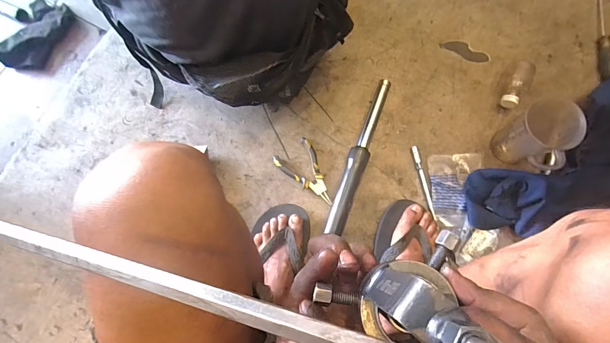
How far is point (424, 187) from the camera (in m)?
0.63
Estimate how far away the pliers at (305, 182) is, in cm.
64.4
